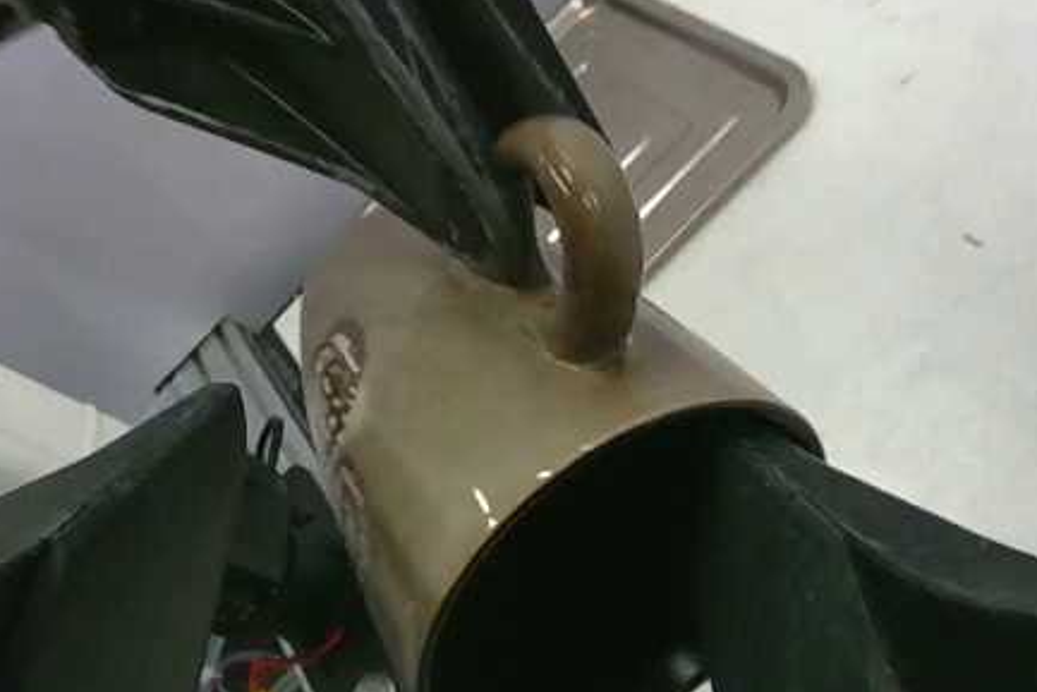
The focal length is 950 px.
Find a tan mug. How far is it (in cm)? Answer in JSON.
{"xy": [508, 432], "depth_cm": 11.5}
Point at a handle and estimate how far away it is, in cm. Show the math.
Pixel: (571, 164)
Edges: (549, 115), (614, 361)
Apparent size = sqrt((614 - 549)^2 + (361 - 115)^2) = 254 px
Real size: about 3.1 cm
Distance from the camera = focal length * real size / apparent size = 950 * 3.1 / 254 = 11.6 cm
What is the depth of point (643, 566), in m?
0.148
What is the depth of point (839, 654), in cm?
8.4
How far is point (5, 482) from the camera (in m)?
0.425
